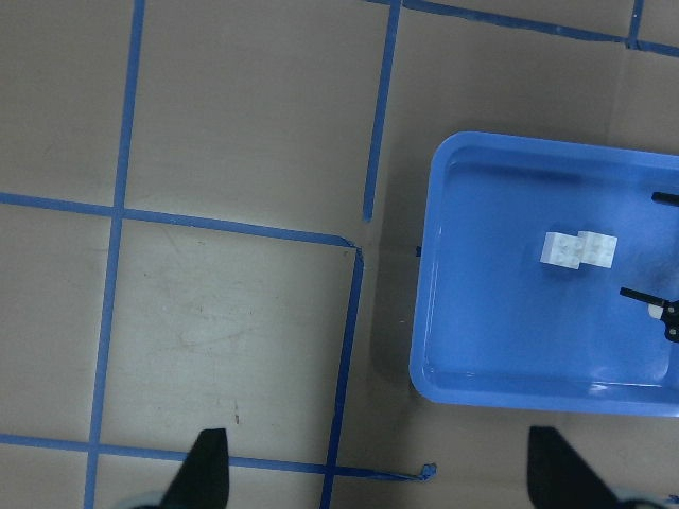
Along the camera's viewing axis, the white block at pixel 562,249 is 18.9 inches out.
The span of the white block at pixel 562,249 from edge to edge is 1.4 inches.
